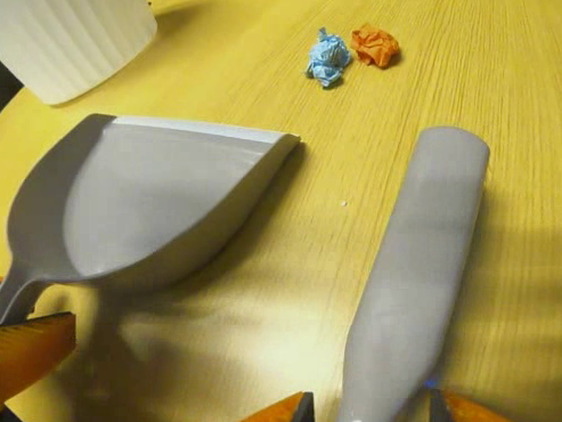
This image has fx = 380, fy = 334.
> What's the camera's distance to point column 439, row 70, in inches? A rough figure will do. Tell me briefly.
9 inches, roughly.
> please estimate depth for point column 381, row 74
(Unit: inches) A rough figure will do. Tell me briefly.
It's roughly 10 inches from the lens.
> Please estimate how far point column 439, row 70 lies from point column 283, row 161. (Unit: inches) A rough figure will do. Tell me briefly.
Looks like 5 inches.
